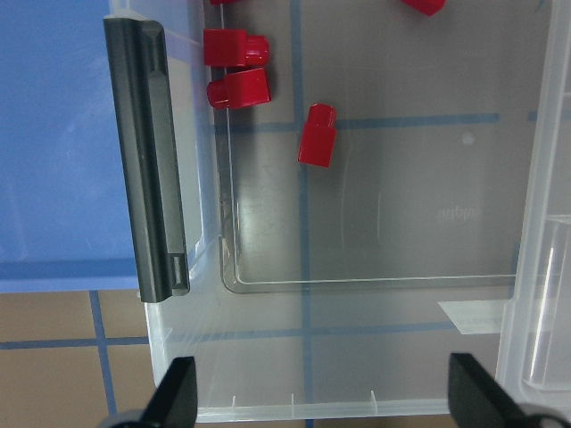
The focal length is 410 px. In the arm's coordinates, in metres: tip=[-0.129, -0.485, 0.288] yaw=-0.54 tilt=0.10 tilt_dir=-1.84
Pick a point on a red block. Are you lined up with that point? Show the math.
Red block: pixel (318, 138)
Going straight down, the gripper lands at: (293, 213)
Gap right in the image: about 0.023 m
Gap up in the image: about 0.079 m
Image right, in the arm's axes = (cos(yaw), sin(yaw)) = (cos(-0.54), sin(-0.54)) = (0.858, -0.514)
Image up, in the arm's axes = (-sin(yaw), cos(yaw)) = (0.514, 0.858)
Move = gap right * image right + gap up * image up = 0.023 * (0.858, -0.514) + 0.079 * (0.514, 0.858) = (0.060, 0.056) m
New position = tip + move = (-0.129, -0.485) + (0.060, 0.056) = (-0.069, -0.429) m
Length of the move = sqrt(0.060^2 + 0.056^2) = 0.082 m
Lined up (within 0.02 m)? 0.082 >= 0.02, so no
